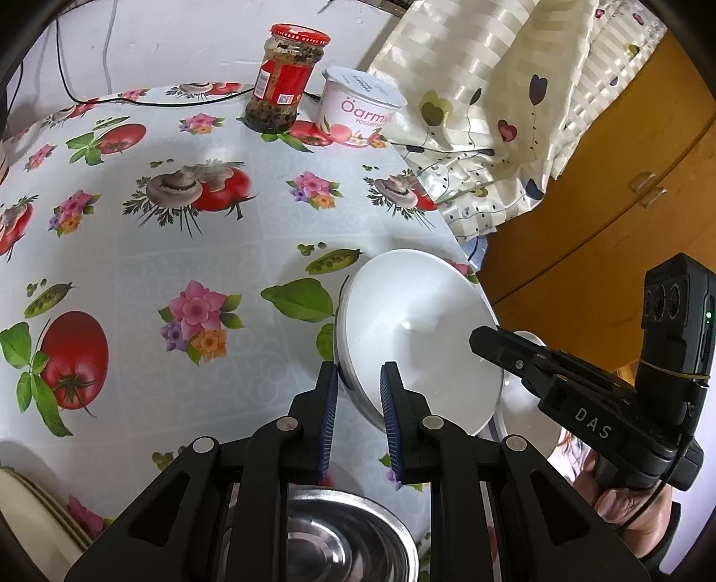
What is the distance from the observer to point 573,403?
8.5 cm

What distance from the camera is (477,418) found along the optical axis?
144 millimetres

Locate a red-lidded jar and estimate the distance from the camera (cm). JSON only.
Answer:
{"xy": [281, 90], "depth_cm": 22.5}

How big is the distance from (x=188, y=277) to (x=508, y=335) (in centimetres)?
21.4

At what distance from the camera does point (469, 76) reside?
32.7 centimetres

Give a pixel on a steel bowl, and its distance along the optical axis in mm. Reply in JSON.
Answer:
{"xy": [344, 537], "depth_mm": 126}

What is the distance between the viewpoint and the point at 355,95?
0.835ft

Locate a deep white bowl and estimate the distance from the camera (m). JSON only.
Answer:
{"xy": [415, 331], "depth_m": 0.177}

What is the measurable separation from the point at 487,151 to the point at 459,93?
144mm

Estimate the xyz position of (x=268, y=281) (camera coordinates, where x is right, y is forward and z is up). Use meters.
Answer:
(-0.063, 0.193, 0.014)

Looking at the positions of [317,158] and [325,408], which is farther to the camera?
[317,158]

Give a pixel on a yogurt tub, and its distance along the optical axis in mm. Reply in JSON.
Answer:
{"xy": [358, 112], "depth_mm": 276}

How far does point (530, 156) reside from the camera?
40.3cm

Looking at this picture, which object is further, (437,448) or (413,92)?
(413,92)

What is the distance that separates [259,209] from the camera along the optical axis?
0.219 metres

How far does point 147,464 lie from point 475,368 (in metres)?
0.214

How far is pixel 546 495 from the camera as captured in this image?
1.77 inches

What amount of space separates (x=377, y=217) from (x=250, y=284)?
0.152 meters

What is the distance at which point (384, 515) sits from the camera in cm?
11.5

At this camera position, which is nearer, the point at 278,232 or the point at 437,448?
the point at 437,448

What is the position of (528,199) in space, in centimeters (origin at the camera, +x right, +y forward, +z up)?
(34.1, 44.1, 20.0)

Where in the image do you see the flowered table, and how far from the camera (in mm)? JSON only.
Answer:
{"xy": [188, 250], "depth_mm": 175}
